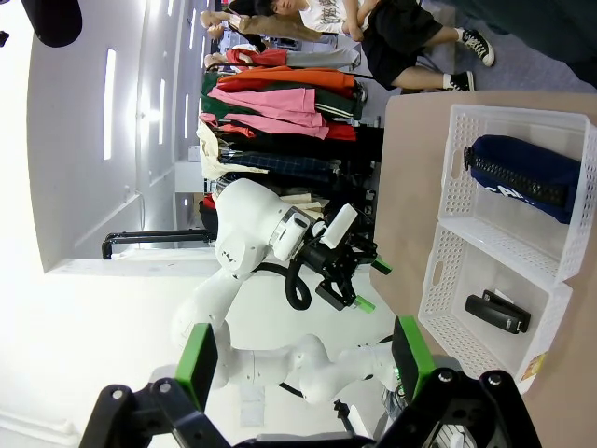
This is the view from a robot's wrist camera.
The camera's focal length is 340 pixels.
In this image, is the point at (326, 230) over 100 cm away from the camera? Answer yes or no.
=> No
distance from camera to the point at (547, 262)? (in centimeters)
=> 38.6 cm
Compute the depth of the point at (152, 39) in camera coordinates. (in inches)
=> 141.2 in
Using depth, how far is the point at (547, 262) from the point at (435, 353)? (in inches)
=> 15.6 in
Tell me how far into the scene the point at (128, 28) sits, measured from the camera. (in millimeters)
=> 2763 mm
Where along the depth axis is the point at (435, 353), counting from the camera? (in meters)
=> 0.700 m
